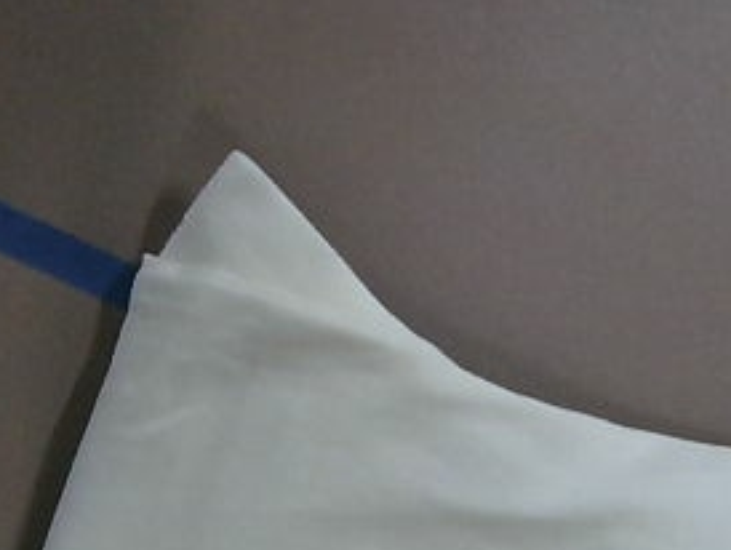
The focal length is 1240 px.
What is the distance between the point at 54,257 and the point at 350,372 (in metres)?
0.071

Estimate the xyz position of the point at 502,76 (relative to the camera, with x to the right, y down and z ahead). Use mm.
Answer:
(35, -51, 314)

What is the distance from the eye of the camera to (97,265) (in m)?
0.286

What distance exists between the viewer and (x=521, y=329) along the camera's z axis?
31.3 cm

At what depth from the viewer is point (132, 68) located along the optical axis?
29.0 centimetres

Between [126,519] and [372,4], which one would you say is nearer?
[126,519]

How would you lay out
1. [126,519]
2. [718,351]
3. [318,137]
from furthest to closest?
1. [718,351]
2. [318,137]
3. [126,519]

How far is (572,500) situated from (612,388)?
0.032 m

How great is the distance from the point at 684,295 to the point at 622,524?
63mm

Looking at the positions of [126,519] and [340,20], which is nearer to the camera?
[126,519]

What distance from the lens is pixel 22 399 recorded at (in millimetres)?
280

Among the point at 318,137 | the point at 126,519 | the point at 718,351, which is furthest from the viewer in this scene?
the point at 718,351

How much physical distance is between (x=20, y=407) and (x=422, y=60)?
125mm

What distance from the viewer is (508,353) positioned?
0.311 m

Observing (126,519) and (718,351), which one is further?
(718,351)

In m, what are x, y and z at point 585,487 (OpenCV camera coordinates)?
(0.055, 0.053, 0.306)

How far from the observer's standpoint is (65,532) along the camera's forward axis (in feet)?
0.912

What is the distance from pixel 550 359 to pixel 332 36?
3.83 inches

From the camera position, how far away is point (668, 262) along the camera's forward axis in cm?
32.5

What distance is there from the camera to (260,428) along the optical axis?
0.948 feet

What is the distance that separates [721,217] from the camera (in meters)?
0.330

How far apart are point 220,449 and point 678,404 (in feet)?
0.399

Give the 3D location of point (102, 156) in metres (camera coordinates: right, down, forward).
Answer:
(-0.059, -0.027, 0.287)
